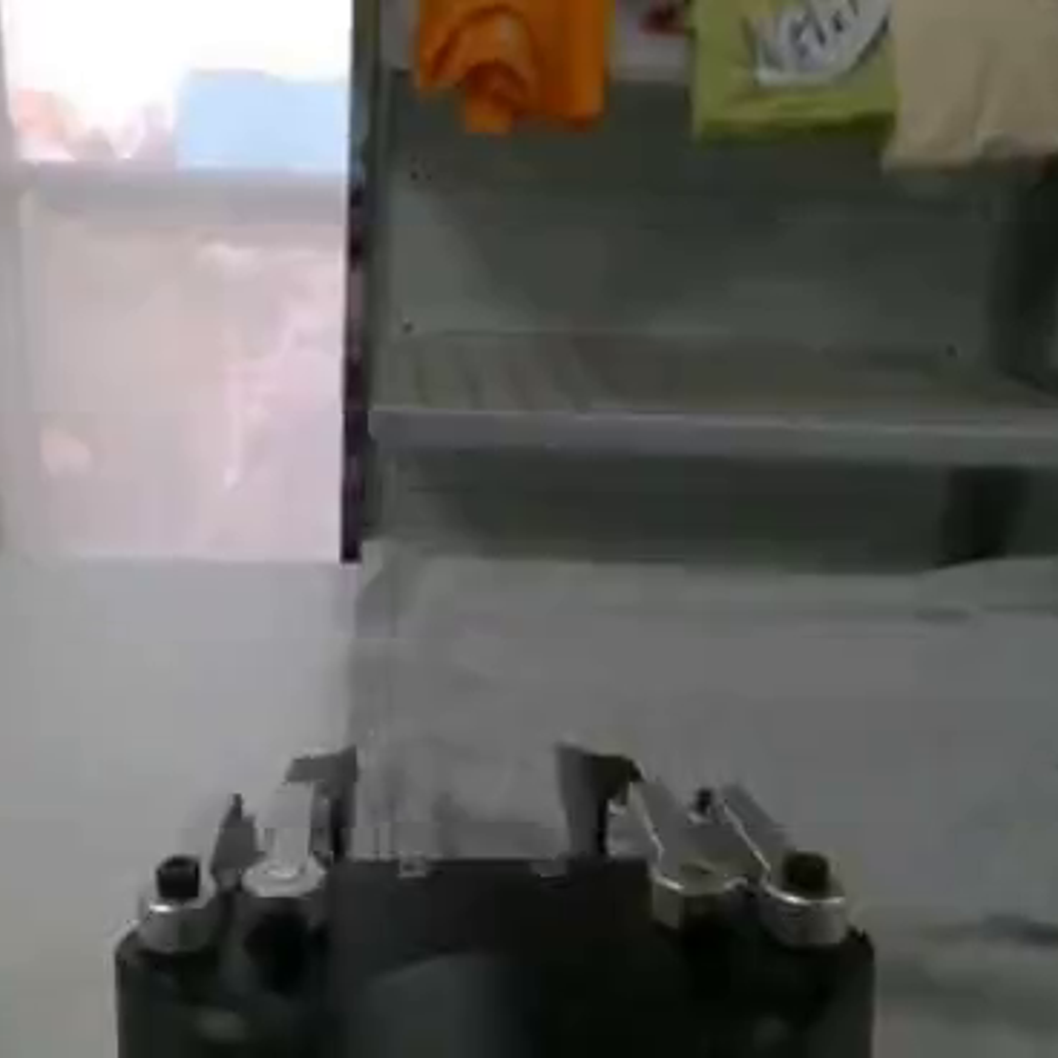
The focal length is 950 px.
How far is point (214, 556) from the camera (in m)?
1.692
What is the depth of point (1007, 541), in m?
1.372
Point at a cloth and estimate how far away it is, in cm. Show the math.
Position in the image: (513, 53)
Endpoints: (415, 66), (605, 66)
Span in pixels = 605 − 415 = 190 px
True span ≈ 17.6 cm
Distance from the camera = focal length × true span / span in pixels = 950 × 17.6 / 190 = 88.0 cm
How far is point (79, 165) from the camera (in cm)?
146.8
